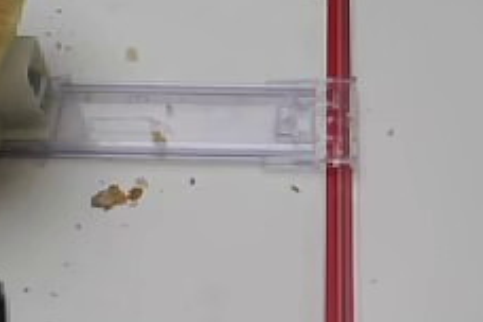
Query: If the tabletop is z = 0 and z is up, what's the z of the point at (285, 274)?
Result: 0.000 metres
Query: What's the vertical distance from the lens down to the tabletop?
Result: 0.338 metres
